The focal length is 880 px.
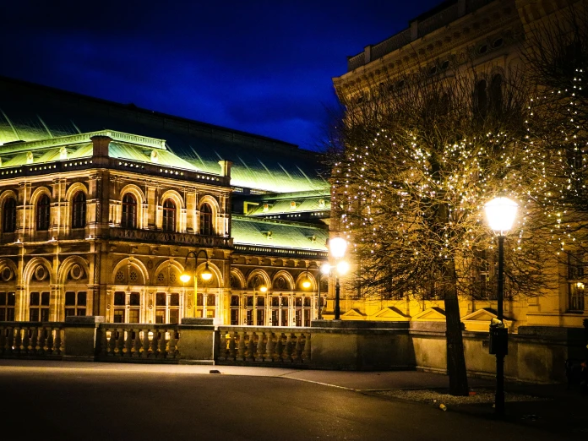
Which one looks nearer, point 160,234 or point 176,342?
point 176,342

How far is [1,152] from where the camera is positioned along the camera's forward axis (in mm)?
70077

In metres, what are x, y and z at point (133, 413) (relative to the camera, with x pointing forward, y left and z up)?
(15.77, 2.89, -3.47)

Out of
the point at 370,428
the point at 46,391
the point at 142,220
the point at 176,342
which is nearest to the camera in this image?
the point at 370,428

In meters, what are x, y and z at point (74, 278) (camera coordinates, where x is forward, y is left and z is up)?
(63.02, 15.76, -4.16)

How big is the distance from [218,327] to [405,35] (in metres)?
20.7

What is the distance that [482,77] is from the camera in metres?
36.4

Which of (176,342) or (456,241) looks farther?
(176,342)

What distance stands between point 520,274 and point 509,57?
575 inches

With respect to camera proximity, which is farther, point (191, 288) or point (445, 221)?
point (191, 288)

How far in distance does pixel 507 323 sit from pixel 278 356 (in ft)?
38.2

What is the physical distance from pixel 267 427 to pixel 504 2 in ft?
83.2

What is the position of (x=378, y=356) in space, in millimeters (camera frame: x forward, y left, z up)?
(25612, -2470, -3969)

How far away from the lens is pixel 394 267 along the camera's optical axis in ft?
75.8

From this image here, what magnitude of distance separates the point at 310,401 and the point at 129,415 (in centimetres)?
428

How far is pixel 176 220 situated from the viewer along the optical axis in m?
68.1

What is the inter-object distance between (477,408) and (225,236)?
54.9 m

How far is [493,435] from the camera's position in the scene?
49.3ft

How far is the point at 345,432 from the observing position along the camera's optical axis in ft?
47.5

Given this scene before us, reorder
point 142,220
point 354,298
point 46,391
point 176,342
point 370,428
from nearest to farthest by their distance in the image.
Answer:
point 370,428
point 46,391
point 176,342
point 354,298
point 142,220

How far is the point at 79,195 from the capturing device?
63.5 meters

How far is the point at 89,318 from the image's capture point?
1154 inches

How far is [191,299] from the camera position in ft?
226
